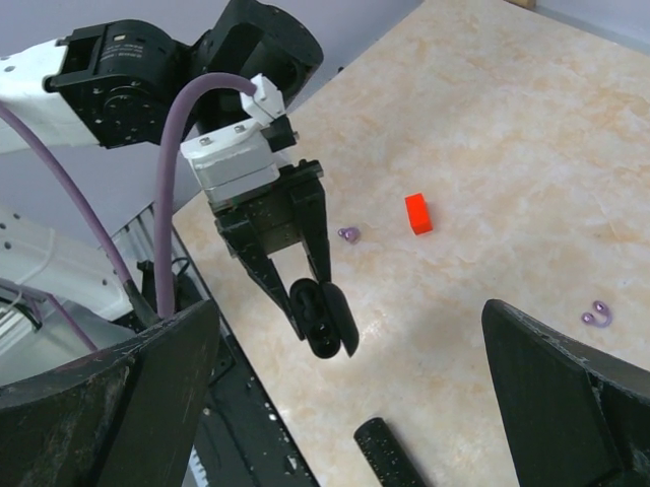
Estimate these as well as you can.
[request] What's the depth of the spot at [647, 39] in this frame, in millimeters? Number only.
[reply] 591
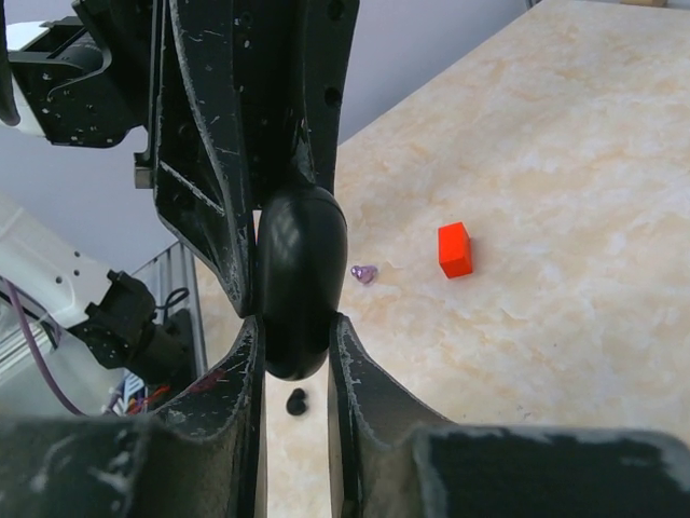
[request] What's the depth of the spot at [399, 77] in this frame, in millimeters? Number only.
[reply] 811
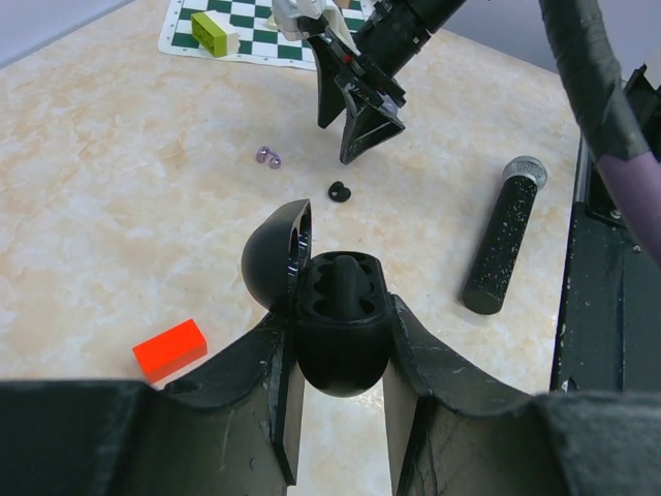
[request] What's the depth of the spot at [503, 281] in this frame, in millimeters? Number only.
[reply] 431
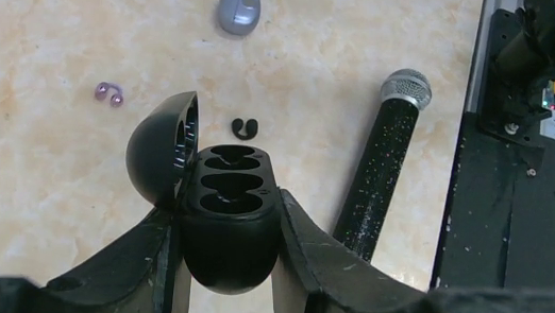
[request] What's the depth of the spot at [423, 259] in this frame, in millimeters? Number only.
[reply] 460
